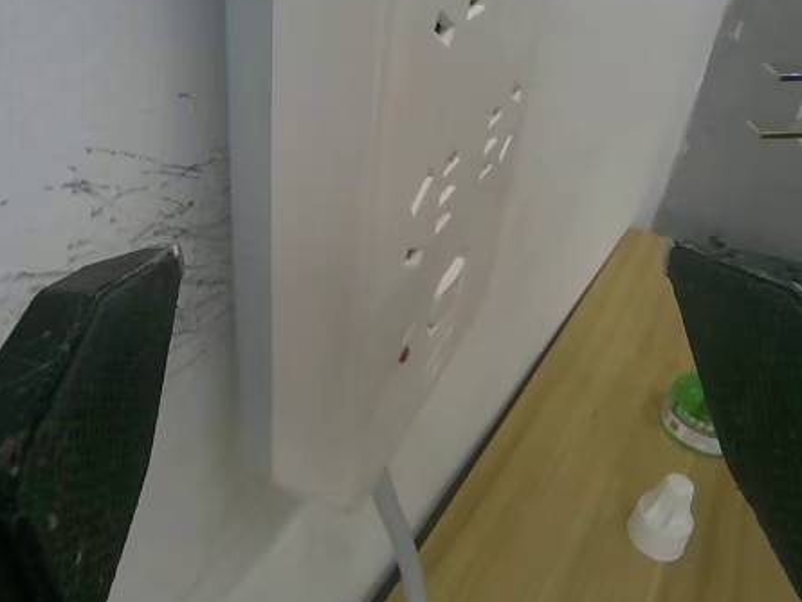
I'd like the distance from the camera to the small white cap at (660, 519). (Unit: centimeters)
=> 32.3
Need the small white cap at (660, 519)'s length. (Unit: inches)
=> 1.6
